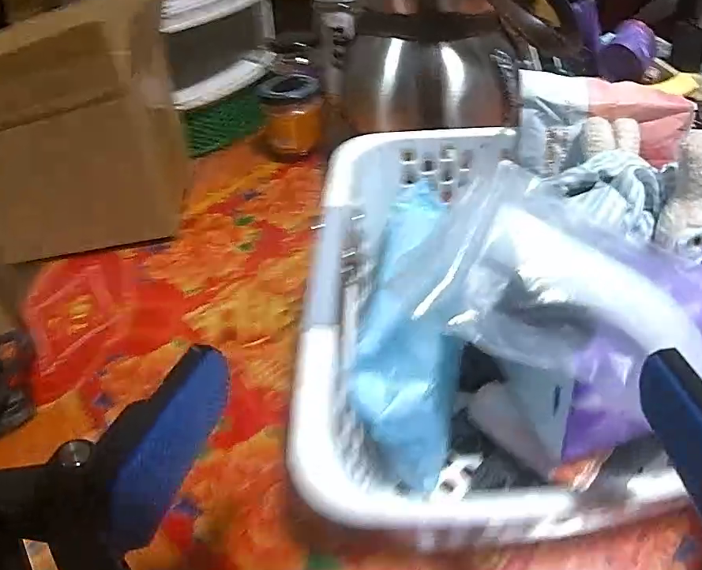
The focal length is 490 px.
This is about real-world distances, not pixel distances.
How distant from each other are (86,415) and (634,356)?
1.069 ft

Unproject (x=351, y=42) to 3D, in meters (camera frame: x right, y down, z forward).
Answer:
(-0.005, -0.205, 0.377)

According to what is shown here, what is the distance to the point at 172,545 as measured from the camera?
0.232 m

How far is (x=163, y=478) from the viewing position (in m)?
0.088

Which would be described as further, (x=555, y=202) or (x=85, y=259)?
(x=85, y=259)

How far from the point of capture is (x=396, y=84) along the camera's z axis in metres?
0.347

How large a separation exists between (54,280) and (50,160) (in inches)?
4.44

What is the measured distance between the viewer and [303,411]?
14.8cm

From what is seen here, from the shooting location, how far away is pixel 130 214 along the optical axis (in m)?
0.386

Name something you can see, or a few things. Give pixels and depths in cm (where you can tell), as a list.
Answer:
- clear plastic bag [573, 276]
- steel kettle [440, 40]: 32.6 cm
- cardboard box [61, 135]: 32.0 cm
- white perforated basket [368, 466]
- light blue pack [399, 339]: 20.1 cm
- cream knitted toy [700, 181]: 16.4 cm

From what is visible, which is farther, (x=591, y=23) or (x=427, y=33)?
(x=591, y=23)

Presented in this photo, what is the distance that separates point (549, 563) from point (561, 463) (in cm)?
6.5

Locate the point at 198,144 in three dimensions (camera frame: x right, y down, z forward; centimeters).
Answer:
(-17.1, -14.7, 49.9)

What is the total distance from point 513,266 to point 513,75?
25.0 centimetres

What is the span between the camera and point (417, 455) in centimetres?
19.6

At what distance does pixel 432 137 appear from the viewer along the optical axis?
259mm

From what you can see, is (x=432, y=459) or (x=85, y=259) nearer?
(x=432, y=459)

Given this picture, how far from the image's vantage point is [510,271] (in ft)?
0.540
